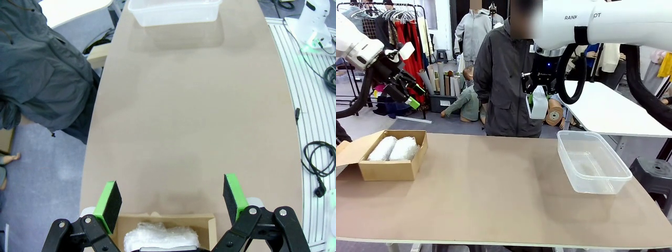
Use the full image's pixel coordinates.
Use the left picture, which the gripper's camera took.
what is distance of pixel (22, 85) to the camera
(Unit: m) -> Roughly 0.462 meters from the viewpoint.
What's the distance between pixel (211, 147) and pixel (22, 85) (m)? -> Approximately 0.595 meters.
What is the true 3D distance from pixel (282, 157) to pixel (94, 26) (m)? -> 2.501 meters or so.
